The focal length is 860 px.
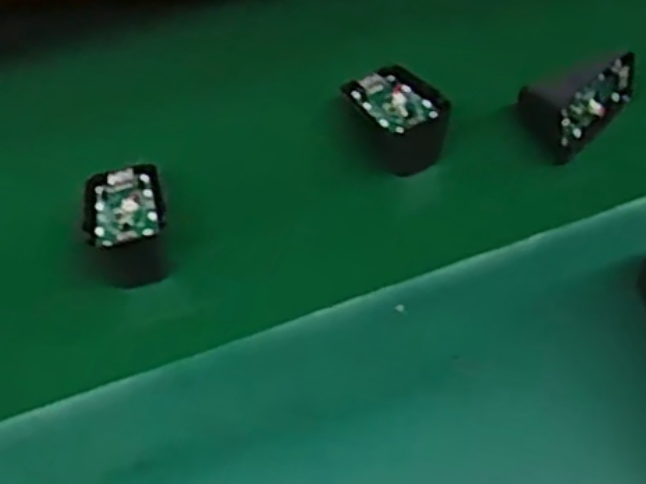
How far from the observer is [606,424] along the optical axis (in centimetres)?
39.0

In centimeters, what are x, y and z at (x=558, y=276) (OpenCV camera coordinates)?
(11.9, 1.7, 43.0)

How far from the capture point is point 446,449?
39.1 centimetres

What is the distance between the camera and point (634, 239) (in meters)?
0.438

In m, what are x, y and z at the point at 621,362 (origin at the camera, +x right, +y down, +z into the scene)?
(0.141, 0.057, 0.399)

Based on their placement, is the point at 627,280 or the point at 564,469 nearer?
the point at 564,469

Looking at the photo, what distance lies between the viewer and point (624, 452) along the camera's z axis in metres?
0.385

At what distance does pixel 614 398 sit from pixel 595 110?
182 mm

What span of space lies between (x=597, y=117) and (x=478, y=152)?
2.96 inches

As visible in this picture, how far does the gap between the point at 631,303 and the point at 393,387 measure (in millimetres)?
127

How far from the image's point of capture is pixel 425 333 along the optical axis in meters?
0.423

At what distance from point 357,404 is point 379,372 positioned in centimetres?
1.9

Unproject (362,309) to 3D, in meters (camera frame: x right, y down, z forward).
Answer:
(0.020, 0.035, 0.439)

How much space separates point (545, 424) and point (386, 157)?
18.6 centimetres

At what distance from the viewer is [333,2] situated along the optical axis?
1.920 feet

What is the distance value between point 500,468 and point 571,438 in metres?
0.036

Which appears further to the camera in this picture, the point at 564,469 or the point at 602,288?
the point at 602,288

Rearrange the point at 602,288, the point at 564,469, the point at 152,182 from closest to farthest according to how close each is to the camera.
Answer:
the point at 564,469 → the point at 602,288 → the point at 152,182

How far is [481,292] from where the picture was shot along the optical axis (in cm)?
43.2

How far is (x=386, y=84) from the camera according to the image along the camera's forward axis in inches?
20.06

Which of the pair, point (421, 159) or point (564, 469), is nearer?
point (564, 469)

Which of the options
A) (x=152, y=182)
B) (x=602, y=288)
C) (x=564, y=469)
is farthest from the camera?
(x=152, y=182)

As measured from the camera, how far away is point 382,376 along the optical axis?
1.344ft
